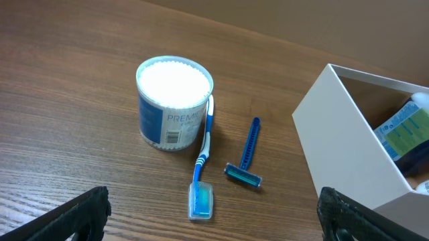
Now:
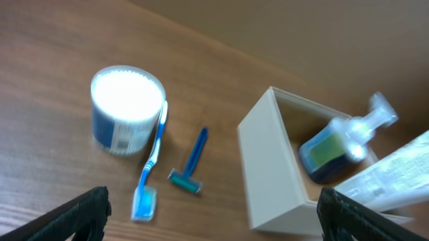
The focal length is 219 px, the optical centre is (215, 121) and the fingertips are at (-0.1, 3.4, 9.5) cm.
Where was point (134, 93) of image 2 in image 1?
[180, 80]
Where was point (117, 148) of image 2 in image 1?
[167, 141]
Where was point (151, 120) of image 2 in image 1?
[200, 107]
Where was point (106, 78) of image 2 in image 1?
[151, 69]
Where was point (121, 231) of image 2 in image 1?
[179, 231]
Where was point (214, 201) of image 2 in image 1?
[277, 198]
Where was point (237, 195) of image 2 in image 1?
[302, 190]
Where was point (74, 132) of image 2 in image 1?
[122, 129]
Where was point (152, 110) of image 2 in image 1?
[201, 95]
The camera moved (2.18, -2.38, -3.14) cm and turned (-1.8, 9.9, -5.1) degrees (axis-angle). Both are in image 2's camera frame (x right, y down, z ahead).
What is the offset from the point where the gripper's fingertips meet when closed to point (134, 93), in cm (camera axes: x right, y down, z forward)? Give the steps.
Match in image 1: (180, 80)
Lens distortion: small
Without the rotation = (180, 80) rotated by (1.8, -9.9, 5.1) degrees = (144, 66)
Parallax in y = 66 - 93 = -27 px
Pixels from centre = 66 - 121 = -55 px
Depth = (focal length * move down - pixels from centre * move ahead) / parallax = (219 * (-2.38) - (-55) * (-3.14)) / (-27) = (-521.22 - 172.7) / (-27) = -693.92 / (-27) = 25.7 cm
Right of the camera = (x - centre x) * depth / focal length = (134 - 215) * 25.7 / 219 = -9.5 cm
Down from the camera = (y - centre y) * depth / focal length = (93 - 121) * 25.7 / 219 = -3.3 cm
Offset = (right, down, depth) - fingertips = (-9.5, -3.3, 25.7) - (-0.1, 3.4, 9.5) = (-9.4, -6.7, 16.2) cm
Would closing now pinch that exact spot? no
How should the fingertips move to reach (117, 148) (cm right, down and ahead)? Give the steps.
Match in image 1: (167, 141)
Lens distortion: small
Without the rotation = (167, 141) rotated by (1.8, -9.9, 5.1) degrees = (124, 129)
Parallax in y = 129 - 148 = -19 px
Pixels from centre = 129 - 121 = 8 px
Depth = (focal length * move down - pixels from centre * move ahead) / parallax = (219 * (-2.38) - 8 * (-3.14)) / (-19) = (-521.22 - (-25.12)) / (-19) = -496.1 / (-19) = 26.1 cm
Right of the camera = (x - centre x) * depth / focal length = (117 - 215) * 26.1 / 219 = -11.7 cm
Down from the camera = (y - centre y) * depth / focal length = (148 - 121) * 26.1 / 219 = 3.2 cm
Offset = (right, down, depth) - fingertips = (-11.7, 3.2, 26.1) - (-0.1, 3.4, 9.5) = (-11.6, -0.2, 16.6) cm
Would closing now pinch that exact spot? no
